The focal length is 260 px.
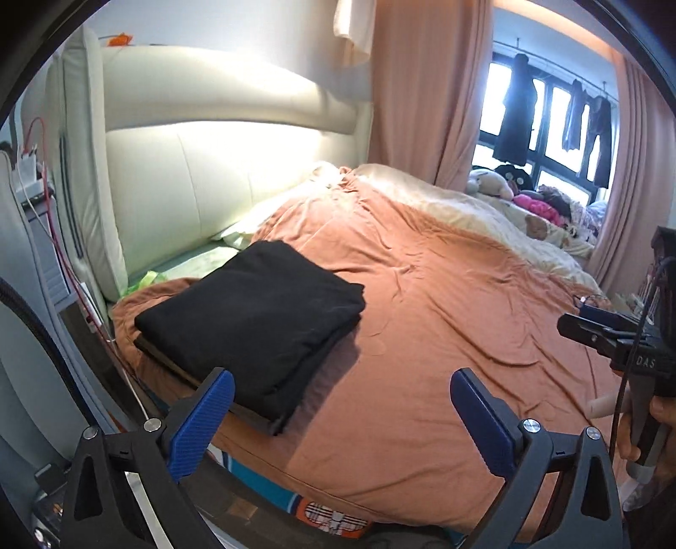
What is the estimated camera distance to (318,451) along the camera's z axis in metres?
0.28

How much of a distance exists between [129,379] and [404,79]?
6.422 feet

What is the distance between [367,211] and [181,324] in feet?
2.56

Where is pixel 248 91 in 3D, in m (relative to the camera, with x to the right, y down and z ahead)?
(-0.304, -0.666, 0.637)

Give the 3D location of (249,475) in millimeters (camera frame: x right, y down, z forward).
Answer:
(-150, 307, 336)

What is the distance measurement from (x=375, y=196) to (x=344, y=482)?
98.2 centimetres

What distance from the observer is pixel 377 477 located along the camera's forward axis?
0.26 metres

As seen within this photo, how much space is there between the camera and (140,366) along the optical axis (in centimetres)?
33.3

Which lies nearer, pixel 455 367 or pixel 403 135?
pixel 455 367

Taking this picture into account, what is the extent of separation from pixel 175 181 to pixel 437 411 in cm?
74.7

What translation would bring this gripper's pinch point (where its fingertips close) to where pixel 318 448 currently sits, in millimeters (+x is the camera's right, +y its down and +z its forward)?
(-26, 163, 153)

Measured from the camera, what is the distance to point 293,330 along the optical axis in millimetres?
320

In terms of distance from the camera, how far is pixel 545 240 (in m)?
1.38

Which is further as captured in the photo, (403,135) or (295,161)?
(403,135)

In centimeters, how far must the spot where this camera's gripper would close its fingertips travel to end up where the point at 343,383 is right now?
27.4

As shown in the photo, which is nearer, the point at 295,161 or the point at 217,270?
the point at 217,270

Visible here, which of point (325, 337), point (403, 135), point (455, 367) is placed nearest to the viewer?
point (325, 337)

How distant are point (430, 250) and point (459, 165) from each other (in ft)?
2.84

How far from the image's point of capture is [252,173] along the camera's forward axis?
2.462 ft

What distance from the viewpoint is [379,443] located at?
0.30 m

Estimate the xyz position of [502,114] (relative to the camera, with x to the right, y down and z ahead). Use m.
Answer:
(1.383, -1.508, 1.499)

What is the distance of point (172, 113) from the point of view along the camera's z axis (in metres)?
0.46

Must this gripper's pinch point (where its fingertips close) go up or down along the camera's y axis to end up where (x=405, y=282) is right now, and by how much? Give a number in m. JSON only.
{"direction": "up", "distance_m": 0.060}

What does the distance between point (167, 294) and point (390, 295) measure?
508 mm

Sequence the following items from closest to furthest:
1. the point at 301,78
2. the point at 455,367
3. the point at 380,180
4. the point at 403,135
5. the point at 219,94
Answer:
the point at 455,367, the point at 219,94, the point at 301,78, the point at 380,180, the point at 403,135

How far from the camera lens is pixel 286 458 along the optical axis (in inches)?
10.58

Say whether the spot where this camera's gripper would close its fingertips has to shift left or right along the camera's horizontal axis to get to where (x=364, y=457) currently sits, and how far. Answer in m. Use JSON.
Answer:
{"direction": "right", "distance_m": 0.032}
